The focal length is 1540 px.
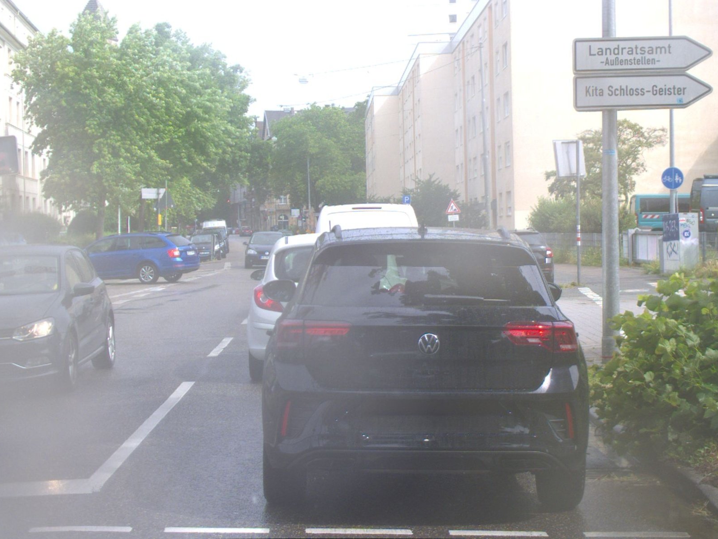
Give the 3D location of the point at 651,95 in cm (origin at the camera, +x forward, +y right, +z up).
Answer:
(1562, 297, 175)

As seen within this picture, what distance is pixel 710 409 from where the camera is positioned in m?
9.58

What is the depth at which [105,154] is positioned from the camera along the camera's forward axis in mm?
64985

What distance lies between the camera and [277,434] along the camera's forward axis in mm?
7889

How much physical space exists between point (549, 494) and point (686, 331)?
232cm

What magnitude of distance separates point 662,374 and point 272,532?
128 inches

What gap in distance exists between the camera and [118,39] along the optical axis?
66590 millimetres

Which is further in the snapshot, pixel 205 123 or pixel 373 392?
pixel 205 123

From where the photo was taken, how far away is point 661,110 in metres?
15.7

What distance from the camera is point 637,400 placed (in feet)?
32.5

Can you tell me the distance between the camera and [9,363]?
14.7 meters

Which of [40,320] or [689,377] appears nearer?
[689,377]

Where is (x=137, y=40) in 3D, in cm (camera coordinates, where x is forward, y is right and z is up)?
(6464, -932, 960)

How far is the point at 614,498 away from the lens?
26.7 feet

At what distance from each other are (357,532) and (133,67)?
5850 centimetres

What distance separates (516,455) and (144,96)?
57.4m

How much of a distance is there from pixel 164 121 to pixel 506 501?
57569 millimetres

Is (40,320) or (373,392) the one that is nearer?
(373,392)

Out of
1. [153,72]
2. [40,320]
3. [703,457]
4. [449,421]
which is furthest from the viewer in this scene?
[153,72]

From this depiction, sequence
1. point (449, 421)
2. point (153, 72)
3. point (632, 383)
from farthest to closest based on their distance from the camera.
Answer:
point (153, 72) > point (632, 383) > point (449, 421)

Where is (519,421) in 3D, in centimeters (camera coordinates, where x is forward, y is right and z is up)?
(783, 82, -77)

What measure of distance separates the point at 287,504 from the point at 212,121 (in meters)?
58.7

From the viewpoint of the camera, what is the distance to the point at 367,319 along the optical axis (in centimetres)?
800
